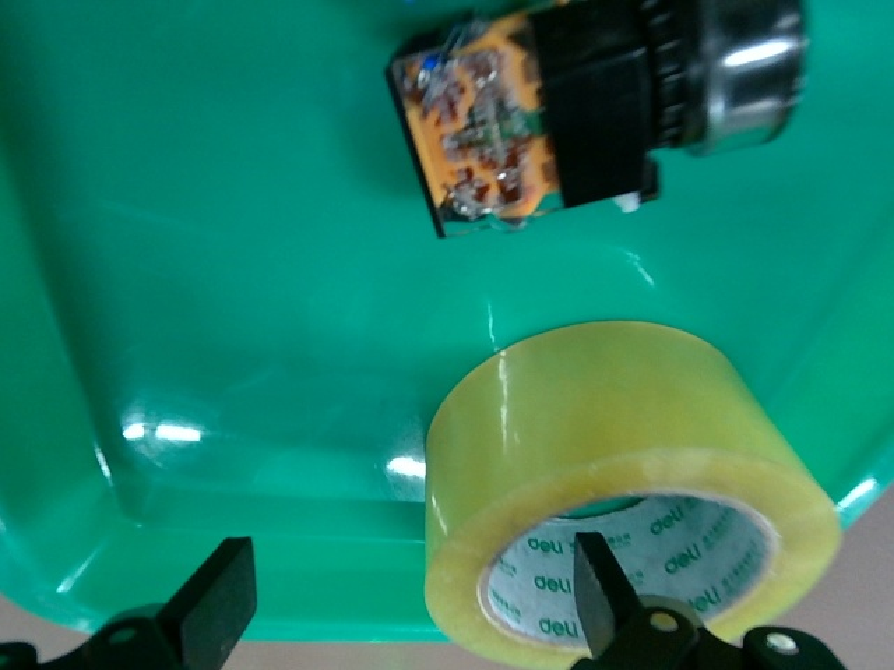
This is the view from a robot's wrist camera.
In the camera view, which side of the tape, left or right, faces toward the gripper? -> left
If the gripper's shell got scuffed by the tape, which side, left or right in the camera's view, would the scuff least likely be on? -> left
